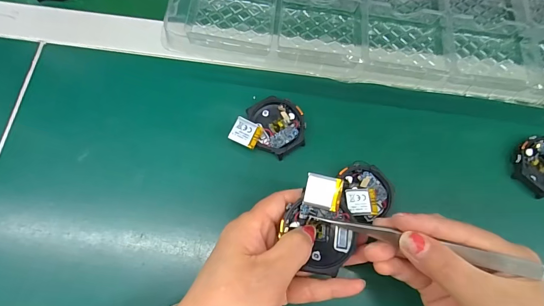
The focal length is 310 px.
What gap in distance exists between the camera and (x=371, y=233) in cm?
20.2

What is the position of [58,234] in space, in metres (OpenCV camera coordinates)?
(-0.166, 0.064, 0.238)

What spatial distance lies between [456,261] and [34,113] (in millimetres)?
339

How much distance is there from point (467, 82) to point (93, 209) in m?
0.319

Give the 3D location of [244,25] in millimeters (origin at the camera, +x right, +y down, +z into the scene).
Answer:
(-23, -105, 256)

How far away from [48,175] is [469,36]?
0.377m

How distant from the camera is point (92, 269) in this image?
0.232 meters

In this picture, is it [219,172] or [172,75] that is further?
[172,75]

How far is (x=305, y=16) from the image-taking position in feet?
0.868

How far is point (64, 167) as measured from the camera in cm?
25.5

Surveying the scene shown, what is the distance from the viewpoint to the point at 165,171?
26.0 cm

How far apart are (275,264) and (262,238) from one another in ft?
0.074

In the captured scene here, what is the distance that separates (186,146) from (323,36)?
150 mm

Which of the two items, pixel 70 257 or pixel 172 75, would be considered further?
pixel 172 75

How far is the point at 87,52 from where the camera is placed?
29.3 cm

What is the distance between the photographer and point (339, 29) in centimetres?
26.3

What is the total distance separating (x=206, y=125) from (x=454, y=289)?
21.4 cm

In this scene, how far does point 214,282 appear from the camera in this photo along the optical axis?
17.1cm

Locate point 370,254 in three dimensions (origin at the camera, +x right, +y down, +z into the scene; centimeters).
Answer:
(5.9, 6.1, 18.9)

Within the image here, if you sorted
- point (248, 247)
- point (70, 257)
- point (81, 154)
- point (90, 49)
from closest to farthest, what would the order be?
point (248, 247), point (70, 257), point (81, 154), point (90, 49)

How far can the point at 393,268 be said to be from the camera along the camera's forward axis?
0.195 metres

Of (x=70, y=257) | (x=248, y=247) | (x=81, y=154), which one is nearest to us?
(x=248, y=247)
